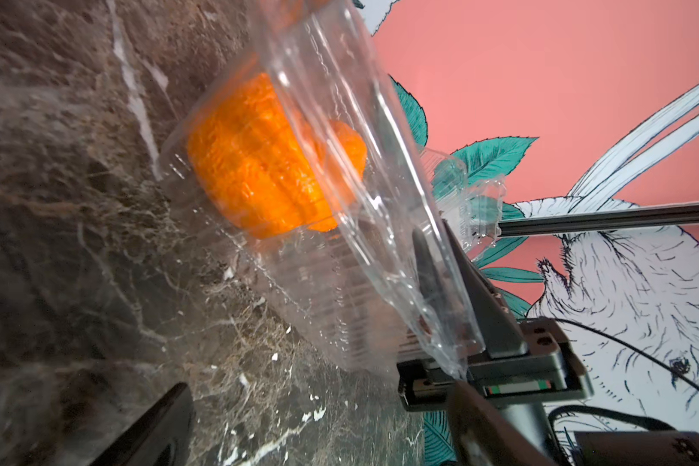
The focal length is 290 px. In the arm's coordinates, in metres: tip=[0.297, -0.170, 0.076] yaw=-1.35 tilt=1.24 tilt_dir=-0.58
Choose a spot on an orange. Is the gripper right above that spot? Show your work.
Orange: at (252, 167)
Going straight down, the gripper lands at: (184, 378)
Gap right in the picture ≈ -0.027 m, ignoring height (the point only appears right of the landing spot because of the viewpoint)
Gap up in the picture ≈ 0.067 m
Picture right, in the arm's axes = (cos(yaw), sin(yaw)) = (cos(-1.35), sin(-1.35)) = (0.219, -0.976)
Picture up, in the arm's axes = (-sin(yaw), cos(yaw)) = (0.976, 0.219)
Move = gap right * picture right + gap up * picture up = -0.027 * (0.219, -0.976) + 0.067 * (0.976, 0.219) = (0.059, 0.041) m
Goal = tip + move = (0.297, -0.170) + (0.059, 0.041) = (0.356, -0.129) m
Length of the move = sqrt(0.059^2 + 0.041^2) = 0.072 m
Lined up (within 0.02 m)? 0.072 >= 0.02, so no
